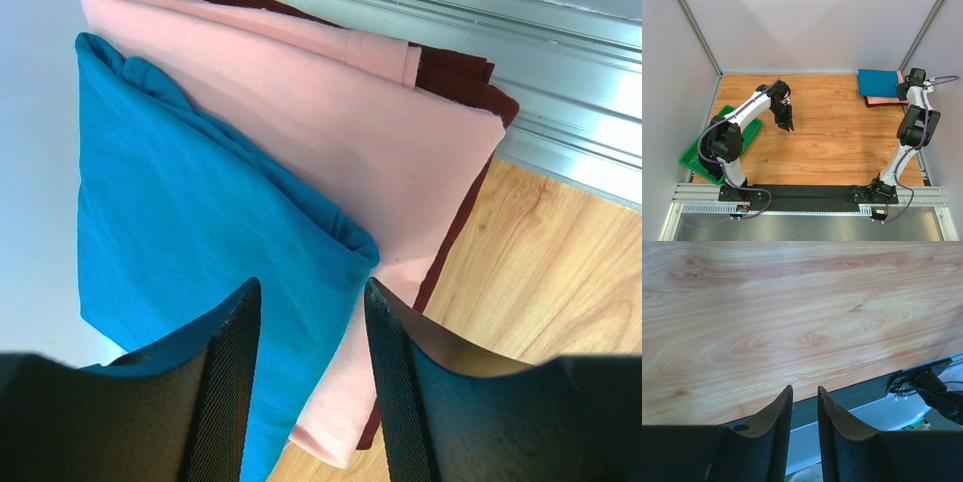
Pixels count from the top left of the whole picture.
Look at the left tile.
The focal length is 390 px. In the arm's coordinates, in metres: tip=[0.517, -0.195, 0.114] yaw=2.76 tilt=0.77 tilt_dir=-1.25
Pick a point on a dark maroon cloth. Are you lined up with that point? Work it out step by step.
Dark maroon cloth: at (476, 85)
Where the gripper would land if it went straight down: (330, 281)
Offset right in the image ≈ 0.040 m
Offset up in the image ≈ 0.077 m
Image right, in the arm's axes = (cos(yaw), sin(yaw)) = (cos(2.76), sin(2.76)) = (-0.928, 0.372)
Image up, in the arm's axes = (-sin(yaw), cos(yaw)) = (-0.372, -0.928)
Move = offset right * image right + offset up * image up = 0.040 * (-0.928, 0.372) + 0.077 * (-0.372, -0.928) = (-0.066, -0.057) m
Target = tip + move = (0.517, -0.195) + (-0.066, -0.057) = (0.451, -0.252) m
Distance to move = sqrt((-0.066)^2 + (-0.057)^2) = 0.087 m
Lined up (within 0.02 m)? 0.087 >= 0.02, so no
